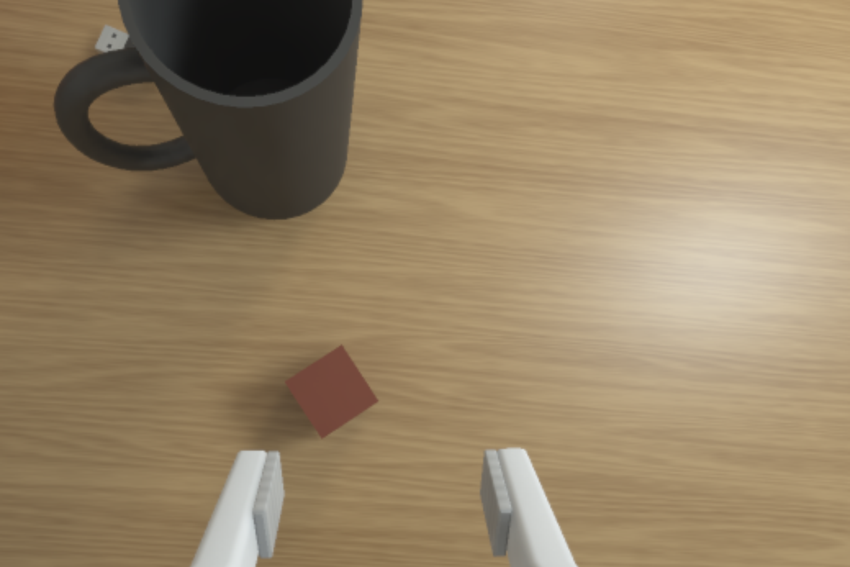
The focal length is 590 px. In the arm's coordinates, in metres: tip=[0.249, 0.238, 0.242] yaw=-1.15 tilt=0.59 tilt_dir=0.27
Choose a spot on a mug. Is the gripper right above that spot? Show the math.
Mug: at (236, 54)
Going straight down, the gripper lands at: (350, 428)
Offset right in the image ≈ -0.048 m
Offset up in the image ≈ 0.157 m
Image right, in the arm's axes = (cos(yaw), sin(yaw)) = (cos(-1.15), sin(-1.15)) = (0.408, -0.913)
Image up, in the arm's axes = (-sin(yaw), cos(yaw)) = (0.913, 0.408)
Move = offset right × image right + offset up × image up = -0.048 × (0.408, -0.913) + 0.157 × (0.913, 0.408) = (0.124, 0.108) m
Target = tip + move = (0.249, 0.238) + (0.124, 0.108) = (0.373, 0.346) m
Distance to move = √(0.124² + 0.108²) = 0.164 m
Lined up (within 0.02 m)? 0.164 ≥ 0.02, so no
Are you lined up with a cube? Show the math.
Cube: at (331, 392)
Going straight down, the gripper lands at: (350, 428)
Offset right in the image ≈ -0.009 m
Offset up in the image ≈ 0.016 m
Image right, in the arm's axes = (cos(yaw), sin(yaw)) = (cos(-1.15), sin(-1.15)) = (0.408, -0.913)
Image up, in the arm's axes = (-sin(yaw), cos(yaw)) = (0.913, 0.408)
Move = offset right × image right + offset up × image up = -0.009 × (0.408, -0.913) + 0.016 × (0.913, 0.408) = (0.011, 0.015) m
Target = tip + move = (0.249, 0.238) + (0.011, 0.015) = (0.260, 0.253) m
Distance to move = √(0.011² + 0.015²) = 0.019 m
Lined up (within 0.02 m)? 0.019 < 0.02, so yes
